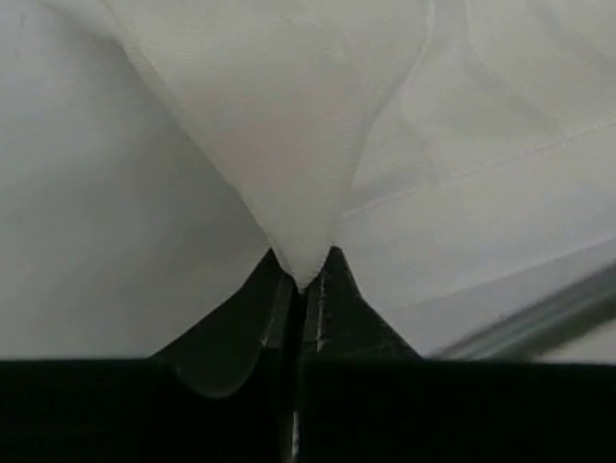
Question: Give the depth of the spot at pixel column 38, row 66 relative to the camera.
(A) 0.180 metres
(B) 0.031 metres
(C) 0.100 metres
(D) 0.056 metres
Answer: (A)

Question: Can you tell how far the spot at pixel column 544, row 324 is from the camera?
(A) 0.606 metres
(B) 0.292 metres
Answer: (B)

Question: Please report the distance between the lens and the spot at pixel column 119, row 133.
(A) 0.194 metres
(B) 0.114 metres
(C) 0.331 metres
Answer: (A)

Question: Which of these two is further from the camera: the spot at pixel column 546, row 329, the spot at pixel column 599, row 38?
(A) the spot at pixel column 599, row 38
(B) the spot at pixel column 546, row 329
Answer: (B)

